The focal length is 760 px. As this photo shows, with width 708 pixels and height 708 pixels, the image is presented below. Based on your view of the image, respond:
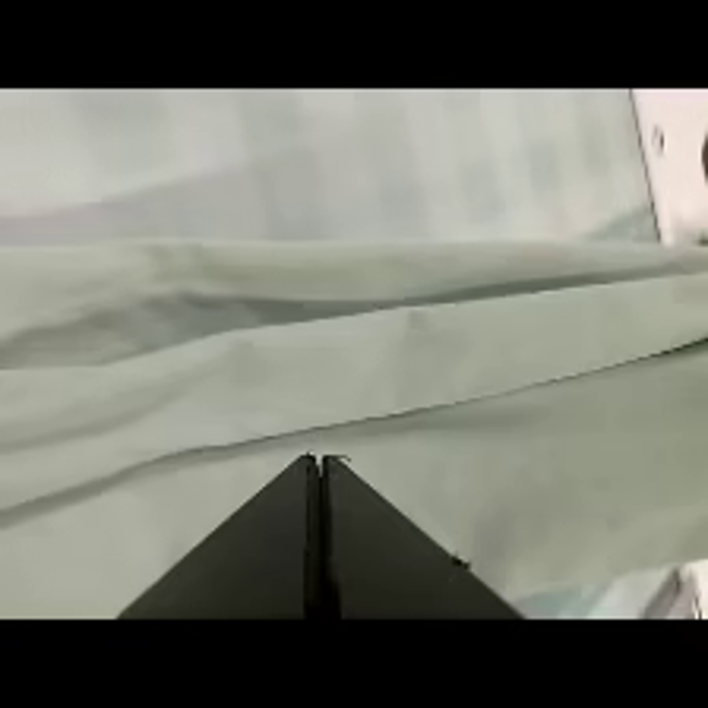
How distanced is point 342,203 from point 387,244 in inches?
1.28

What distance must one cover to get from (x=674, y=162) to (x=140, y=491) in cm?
54.8

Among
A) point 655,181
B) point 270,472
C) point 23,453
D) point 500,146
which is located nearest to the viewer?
point 23,453

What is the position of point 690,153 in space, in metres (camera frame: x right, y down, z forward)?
(0.315, -0.187, 0.664)

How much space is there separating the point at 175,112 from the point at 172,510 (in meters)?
0.162

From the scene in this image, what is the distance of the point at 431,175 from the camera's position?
0.421 m

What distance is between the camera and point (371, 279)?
1.243 feet

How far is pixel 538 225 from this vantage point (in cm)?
49.2

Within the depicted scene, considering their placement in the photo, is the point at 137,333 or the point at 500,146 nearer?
the point at 137,333

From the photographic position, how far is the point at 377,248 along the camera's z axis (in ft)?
1.257

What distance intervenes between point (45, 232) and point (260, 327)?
101mm

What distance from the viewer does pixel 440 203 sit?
0.426m

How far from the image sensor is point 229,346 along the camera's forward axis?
321mm

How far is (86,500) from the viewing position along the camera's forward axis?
276 mm

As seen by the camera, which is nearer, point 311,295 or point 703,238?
point 311,295

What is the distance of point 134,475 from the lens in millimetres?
289

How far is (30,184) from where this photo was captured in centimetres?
26.8

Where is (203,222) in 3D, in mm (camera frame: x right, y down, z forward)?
(-53, -60, 317)

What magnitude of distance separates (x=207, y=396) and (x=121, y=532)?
2.51 inches

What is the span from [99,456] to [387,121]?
0.758ft

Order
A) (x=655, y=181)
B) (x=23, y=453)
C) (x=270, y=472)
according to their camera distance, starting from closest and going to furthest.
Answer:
(x=23, y=453) → (x=270, y=472) → (x=655, y=181)

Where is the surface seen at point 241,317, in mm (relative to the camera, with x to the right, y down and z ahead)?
(-38, -21, 329)
